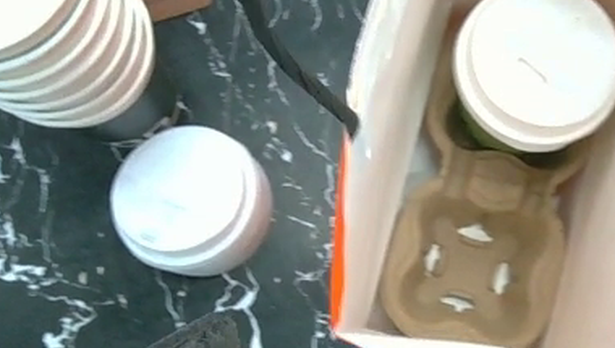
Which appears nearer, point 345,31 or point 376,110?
point 376,110

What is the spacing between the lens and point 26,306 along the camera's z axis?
47.5 cm

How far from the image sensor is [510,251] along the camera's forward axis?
428 millimetres

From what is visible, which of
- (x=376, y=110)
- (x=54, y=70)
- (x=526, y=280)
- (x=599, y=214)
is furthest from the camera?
(x=526, y=280)

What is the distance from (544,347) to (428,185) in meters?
0.124

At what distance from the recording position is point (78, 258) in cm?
47.8

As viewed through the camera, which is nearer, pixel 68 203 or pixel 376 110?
pixel 376 110

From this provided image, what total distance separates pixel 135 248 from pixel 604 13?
29.9 cm

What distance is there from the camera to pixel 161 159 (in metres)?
0.442

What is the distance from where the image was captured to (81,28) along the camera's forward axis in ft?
1.012

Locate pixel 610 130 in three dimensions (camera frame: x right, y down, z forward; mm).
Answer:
(173, -26, 380)

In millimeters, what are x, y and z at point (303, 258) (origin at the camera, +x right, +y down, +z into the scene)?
(-1, 56, 465)

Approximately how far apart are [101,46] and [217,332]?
216 millimetres

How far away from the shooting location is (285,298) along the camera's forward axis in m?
0.461

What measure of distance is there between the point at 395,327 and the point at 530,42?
0.630 ft

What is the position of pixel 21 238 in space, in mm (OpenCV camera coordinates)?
(-179, 43, 483)

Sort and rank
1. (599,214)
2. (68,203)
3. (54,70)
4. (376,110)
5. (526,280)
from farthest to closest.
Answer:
(68,203)
(526,280)
(599,214)
(54,70)
(376,110)

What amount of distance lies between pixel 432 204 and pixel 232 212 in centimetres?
11.9

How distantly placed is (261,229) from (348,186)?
0.236m

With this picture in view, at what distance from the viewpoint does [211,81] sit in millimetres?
492

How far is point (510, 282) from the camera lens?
1.393 ft

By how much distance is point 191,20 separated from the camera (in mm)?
501

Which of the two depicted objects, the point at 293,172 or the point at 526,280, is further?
the point at 293,172
